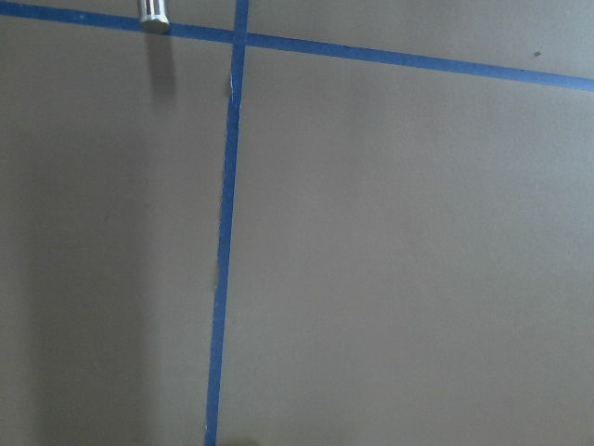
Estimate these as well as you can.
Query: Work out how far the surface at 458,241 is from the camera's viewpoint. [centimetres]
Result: 38.2 centimetres
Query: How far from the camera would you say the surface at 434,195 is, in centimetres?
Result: 37.5 centimetres
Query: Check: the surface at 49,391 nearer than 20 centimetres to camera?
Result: No
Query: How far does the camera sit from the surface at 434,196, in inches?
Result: 14.8 inches
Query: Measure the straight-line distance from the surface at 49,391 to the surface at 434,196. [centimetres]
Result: 35.5 centimetres
